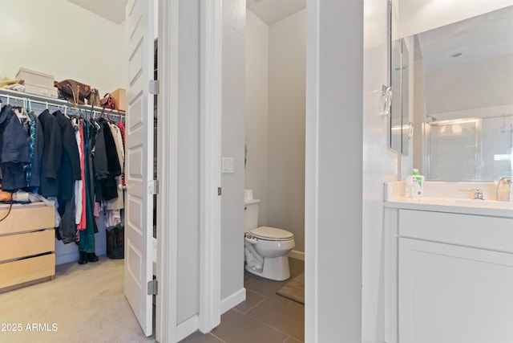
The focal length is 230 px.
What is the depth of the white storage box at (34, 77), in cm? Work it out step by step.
Edge pixels: (16, 74), (54, 84)
Actual span ≈ 37.5 cm
Apparent span = sqrt((54 - 16)^2 + (84 - 74)^2) = 39 px
Depth = focal length * actual span / apparent span = 230 * 37.5 / 39 = 221.2 cm
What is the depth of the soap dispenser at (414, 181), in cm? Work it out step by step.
Edge pixels: (415, 168), (413, 197)
Actual span ≈ 18.7 cm
Apparent span = sqrt((415 - 413)^2 + (197 - 168)^2) = 29 px
Depth = focal length * actual span / apparent span = 230 * 18.7 / 29 = 148.3 cm
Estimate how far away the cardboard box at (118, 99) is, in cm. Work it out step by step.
Edge pixels: (119, 88), (119, 110)
Actual span ≈ 27.3 cm
Apparent span = 110 - 88 = 22 px
Depth = focal length * actual span / apparent span = 230 * 27.3 / 22 = 285.4 cm
